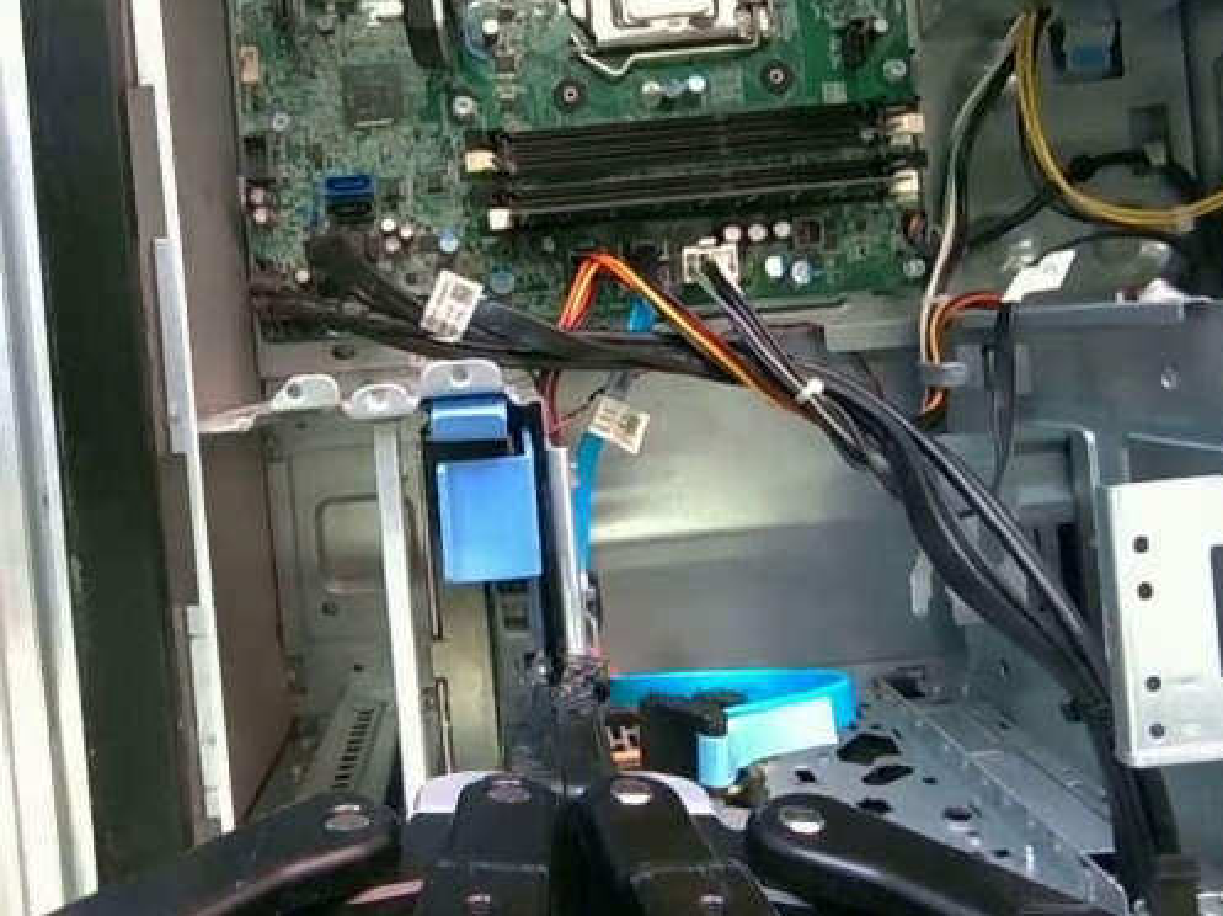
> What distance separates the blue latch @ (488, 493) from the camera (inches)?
approximately 8.3 in
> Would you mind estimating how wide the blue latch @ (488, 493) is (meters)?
approximately 0.022 m
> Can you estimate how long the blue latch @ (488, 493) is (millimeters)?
approximately 40 mm
